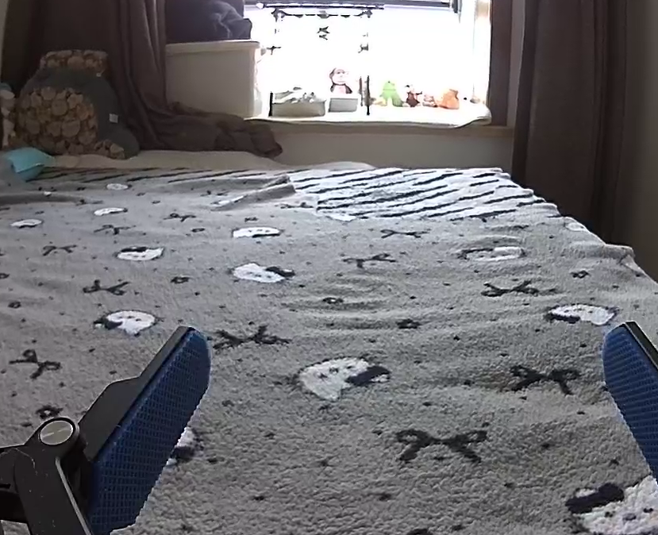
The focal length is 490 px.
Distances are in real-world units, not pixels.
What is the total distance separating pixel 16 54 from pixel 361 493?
7.152ft

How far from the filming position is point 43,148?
5.501ft

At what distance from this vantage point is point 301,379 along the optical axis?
52.9 cm

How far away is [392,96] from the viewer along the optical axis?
244.3 centimetres

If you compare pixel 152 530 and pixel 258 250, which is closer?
pixel 152 530

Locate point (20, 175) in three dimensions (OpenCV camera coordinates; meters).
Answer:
(-1.024, -0.251, 1.353)

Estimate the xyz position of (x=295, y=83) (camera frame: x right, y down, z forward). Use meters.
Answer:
(-0.174, -0.863, 2.209)

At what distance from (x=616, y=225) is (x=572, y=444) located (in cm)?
177.3

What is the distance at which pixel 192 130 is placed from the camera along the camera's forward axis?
1.796 metres

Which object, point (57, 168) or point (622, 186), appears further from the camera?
point (622, 186)

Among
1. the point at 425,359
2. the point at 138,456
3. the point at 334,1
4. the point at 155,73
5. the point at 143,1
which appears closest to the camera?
the point at 138,456

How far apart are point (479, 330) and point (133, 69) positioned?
169.4 cm

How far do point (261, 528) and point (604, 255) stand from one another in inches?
28.24

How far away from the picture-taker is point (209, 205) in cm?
113.9

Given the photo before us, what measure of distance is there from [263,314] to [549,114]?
146.6 centimetres

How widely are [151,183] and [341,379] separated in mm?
1105

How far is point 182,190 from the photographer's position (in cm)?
130.5

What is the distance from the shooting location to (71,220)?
40.97 inches

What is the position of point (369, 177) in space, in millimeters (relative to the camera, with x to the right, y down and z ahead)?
(119, -266, 1430)

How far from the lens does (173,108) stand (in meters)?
1.828

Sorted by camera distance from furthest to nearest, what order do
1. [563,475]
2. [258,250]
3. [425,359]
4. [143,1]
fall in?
[143,1], [258,250], [425,359], [563,475]

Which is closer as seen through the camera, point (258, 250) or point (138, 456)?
point (138, 456)

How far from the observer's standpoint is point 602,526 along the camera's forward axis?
0.296 meters
